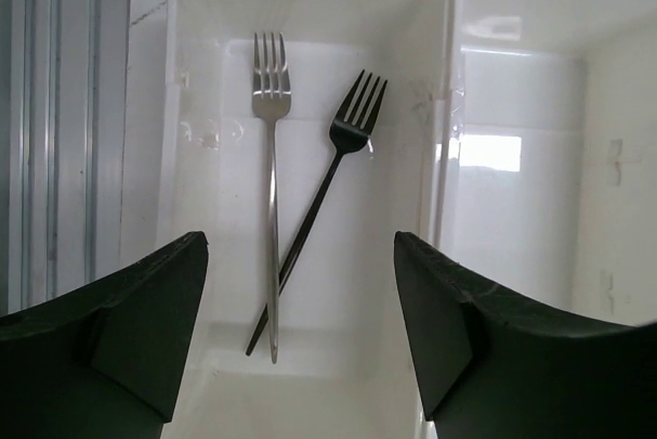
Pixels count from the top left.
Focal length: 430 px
(1) In the camera view, which horizontal direction from the slim silver metal fork at pixel <272, 199> is the gripper in?
Solution: Right.
(2) Name the horizontal side of the gripper, as seen in the picture, where the slim black metal fork at pixel <332, 167> is.
Solution: Right.
(3) Will moving the gripper forward by 8.2 inches undershoot the slim black metal fork at pixel <332, 167> at the fingertips? (yes/no)
Solution: No.
